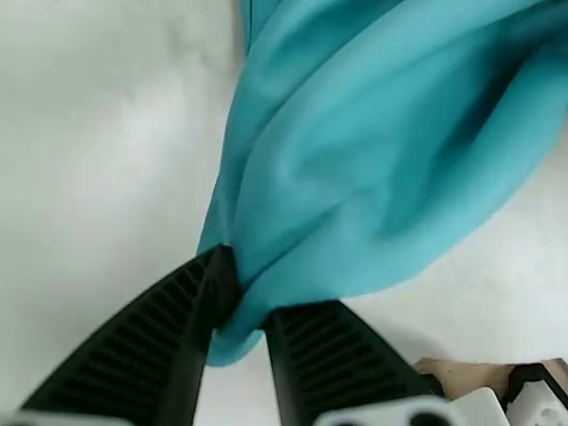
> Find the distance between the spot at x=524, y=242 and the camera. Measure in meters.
0.241 m.
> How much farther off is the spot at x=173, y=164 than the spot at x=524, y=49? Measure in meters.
0.049 m.
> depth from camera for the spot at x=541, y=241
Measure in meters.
0.240 m.
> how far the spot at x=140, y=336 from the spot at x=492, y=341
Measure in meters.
0.211 m.
